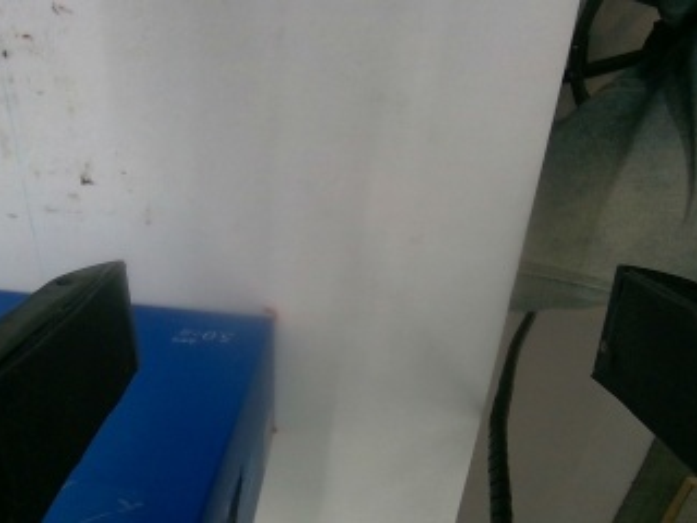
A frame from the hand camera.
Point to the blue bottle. The camera can't see the blue bottle from here.
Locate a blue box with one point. (x=173, y=415)
